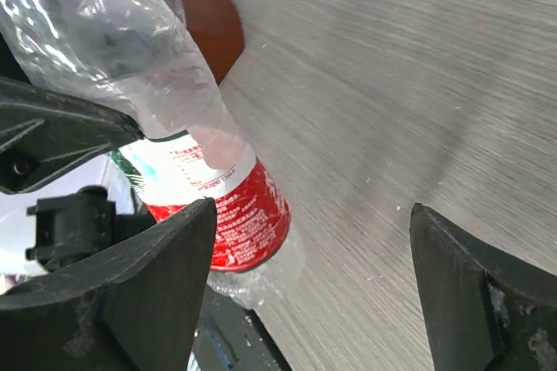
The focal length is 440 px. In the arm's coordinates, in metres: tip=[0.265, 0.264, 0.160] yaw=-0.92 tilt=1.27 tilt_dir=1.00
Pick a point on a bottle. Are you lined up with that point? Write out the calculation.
Bottle: at (99, 40)
Going straight down, the gripper lands at: (501, 233)
Gap right in the picture ≈ -0.041 m
Gap up in the picture ≈ 0.058 m
Picture right, in the arm's axes = (cos(yaw), sin(yaw)) = (cos(-0.92), sin(-0.92)) = (0.606, -0.796)
Picture up, in the arm's axes = (-sin(yaw), cos(yaw)) = (0.796, 0.606)
Move = gap right × picture right + gap up × picture up = -0.041 × (0.606, -0.796) + 0.058 × (0.796, 0.606) = (0.021, 0.068) m
Target = tip + move = (0.265, 0.264) + (0.021, 0.068) = (0.286, 0.332) m
Distance to move = √(0.021² + 0.068²) = 0.071 m
Lined up (within 0.02 m)? 0.071 ≥ 0.02, so no
